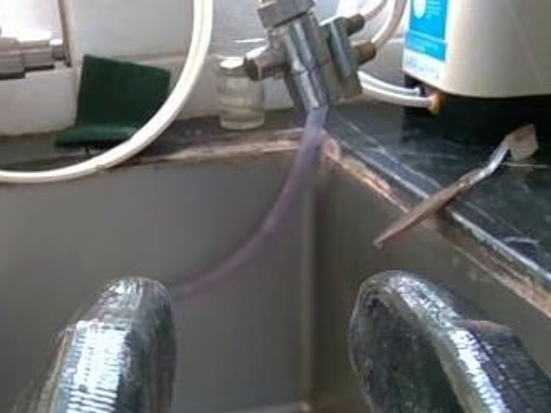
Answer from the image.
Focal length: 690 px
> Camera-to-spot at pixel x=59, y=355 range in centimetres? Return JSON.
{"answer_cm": 6.8}
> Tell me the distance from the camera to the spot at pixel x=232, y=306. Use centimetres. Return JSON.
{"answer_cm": 47.4}
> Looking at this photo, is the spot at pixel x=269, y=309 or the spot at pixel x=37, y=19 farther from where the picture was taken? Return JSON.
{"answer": "spot at pixel x=269, y=309"}
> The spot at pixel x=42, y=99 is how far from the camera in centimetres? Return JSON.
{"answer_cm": 44.8}
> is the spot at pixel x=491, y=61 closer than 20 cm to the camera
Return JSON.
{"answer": false}
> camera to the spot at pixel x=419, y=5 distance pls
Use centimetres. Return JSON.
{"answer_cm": 44.3}
